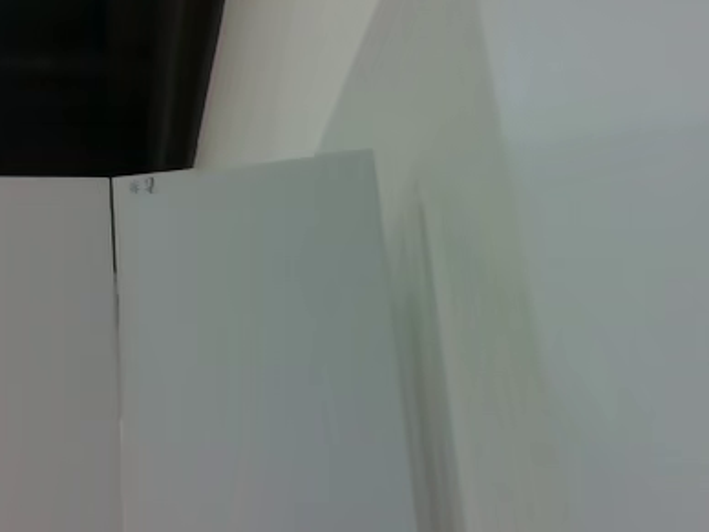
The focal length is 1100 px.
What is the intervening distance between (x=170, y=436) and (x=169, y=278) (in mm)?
215

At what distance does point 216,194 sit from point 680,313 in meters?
0.93

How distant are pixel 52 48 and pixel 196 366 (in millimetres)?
3337

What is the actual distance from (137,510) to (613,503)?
0.73 m

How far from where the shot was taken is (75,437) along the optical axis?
1.42 meters

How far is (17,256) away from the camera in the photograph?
1.51 meters

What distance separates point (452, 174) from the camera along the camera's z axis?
1.16m

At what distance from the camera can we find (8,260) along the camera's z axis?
1.50 metres

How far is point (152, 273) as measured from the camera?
1505 mm

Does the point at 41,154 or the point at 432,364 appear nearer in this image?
the point at 432,364

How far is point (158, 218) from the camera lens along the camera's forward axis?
5.040 ft

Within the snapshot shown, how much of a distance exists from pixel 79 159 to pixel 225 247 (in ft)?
11.48

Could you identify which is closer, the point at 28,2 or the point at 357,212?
the point at 357,212

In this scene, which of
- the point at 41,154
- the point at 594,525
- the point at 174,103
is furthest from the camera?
the point at 41,154

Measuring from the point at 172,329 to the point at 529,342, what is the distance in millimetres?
632

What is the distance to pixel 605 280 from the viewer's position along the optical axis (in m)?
0.82

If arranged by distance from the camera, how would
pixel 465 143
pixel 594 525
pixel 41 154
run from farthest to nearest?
pixel 41 154
pixel 465 143
pixel 594 525

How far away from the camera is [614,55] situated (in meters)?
0.78

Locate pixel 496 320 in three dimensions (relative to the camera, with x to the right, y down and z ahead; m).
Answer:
(0.137, 0.053, 1.063)

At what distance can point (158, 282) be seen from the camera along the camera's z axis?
1.50 m

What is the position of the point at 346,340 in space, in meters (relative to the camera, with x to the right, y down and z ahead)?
(-0.011, 0.098, 1.445)

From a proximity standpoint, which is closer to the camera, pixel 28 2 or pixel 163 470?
pixel 163 470

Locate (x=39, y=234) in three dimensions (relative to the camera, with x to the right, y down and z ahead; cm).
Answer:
(-41.7, -4.1, 152.4)
